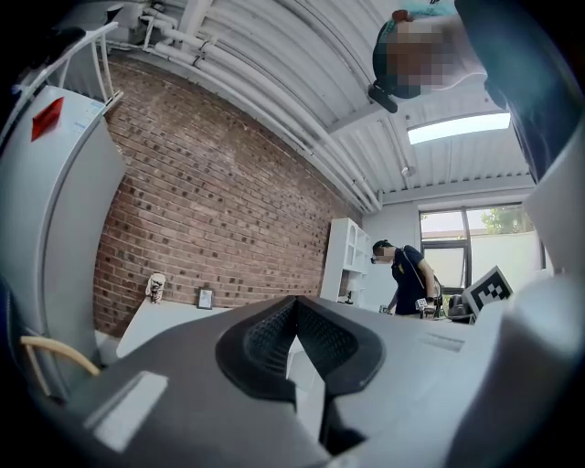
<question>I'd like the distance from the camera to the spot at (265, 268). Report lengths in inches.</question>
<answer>Its depth is about 48.0 in.</answer>
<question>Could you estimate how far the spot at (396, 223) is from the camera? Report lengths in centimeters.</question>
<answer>About 221.3 cm.</answer>
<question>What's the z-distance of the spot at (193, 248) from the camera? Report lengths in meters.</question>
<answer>Roughly 0.840 m.</answer>
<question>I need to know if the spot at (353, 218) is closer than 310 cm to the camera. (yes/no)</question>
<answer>yes</answer>
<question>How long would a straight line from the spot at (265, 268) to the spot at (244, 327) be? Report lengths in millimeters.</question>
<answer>I'd say 1215 mm.</answer>
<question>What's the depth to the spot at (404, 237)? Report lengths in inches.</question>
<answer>Depth: 80.5 in.</answer>
